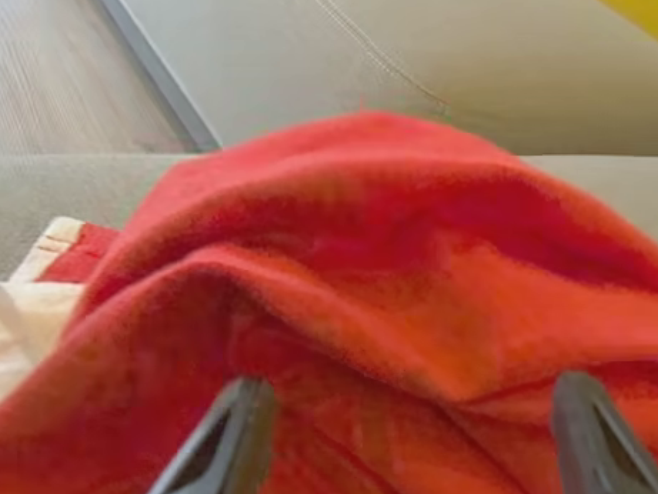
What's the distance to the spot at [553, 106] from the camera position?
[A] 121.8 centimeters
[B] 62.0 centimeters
B
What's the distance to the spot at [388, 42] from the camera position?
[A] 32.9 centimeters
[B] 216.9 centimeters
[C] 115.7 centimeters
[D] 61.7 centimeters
D
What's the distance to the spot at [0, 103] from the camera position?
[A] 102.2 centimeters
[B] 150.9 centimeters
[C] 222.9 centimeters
A
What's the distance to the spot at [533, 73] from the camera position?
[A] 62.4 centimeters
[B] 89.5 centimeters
A
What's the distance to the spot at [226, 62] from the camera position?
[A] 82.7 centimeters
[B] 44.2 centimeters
A
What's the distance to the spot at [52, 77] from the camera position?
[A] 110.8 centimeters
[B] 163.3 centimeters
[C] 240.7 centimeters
A
